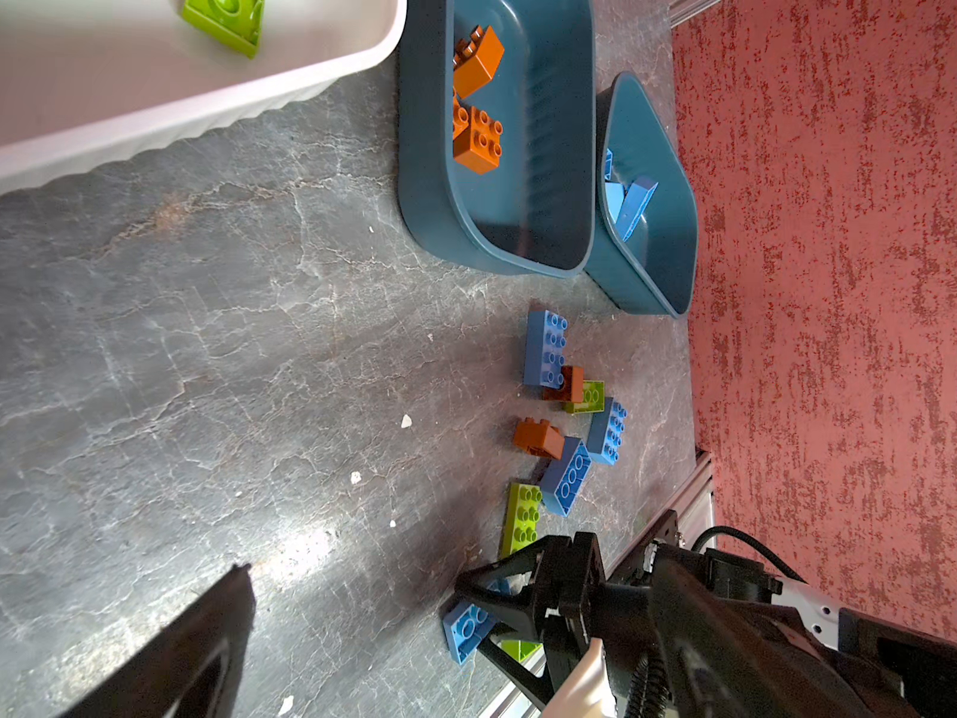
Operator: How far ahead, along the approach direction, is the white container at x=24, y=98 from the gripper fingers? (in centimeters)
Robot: 11.9 cm.
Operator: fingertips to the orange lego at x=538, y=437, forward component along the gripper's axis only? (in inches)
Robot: 8.5 in.
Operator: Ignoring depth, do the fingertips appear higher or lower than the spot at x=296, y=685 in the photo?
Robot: Higher.
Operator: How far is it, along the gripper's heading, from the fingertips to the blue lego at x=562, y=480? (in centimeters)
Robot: 22.1 cm.
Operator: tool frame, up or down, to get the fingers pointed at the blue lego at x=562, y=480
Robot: Down.
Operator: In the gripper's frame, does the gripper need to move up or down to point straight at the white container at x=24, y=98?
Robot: Up.
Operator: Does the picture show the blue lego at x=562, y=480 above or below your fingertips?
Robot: Above.
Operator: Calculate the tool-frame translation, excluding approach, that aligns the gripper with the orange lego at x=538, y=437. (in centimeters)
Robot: 7.7 cm to the right, 12.4 cm down.
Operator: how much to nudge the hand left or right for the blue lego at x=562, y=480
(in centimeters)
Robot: 10.4 cm to the right.
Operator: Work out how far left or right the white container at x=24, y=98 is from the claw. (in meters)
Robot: 0.161 m to the left.
